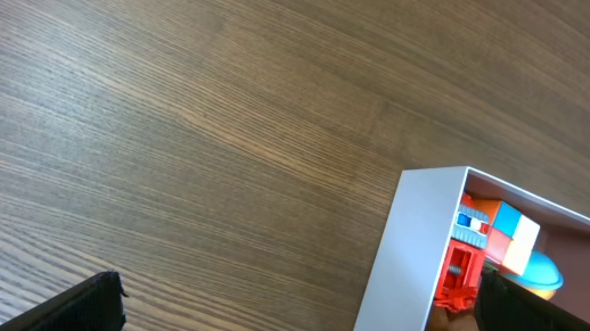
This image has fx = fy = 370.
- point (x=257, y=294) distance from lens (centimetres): 31.2
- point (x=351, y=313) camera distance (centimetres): 33.1
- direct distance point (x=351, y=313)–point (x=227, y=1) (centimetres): 29.7
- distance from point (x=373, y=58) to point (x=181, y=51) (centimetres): 17.5
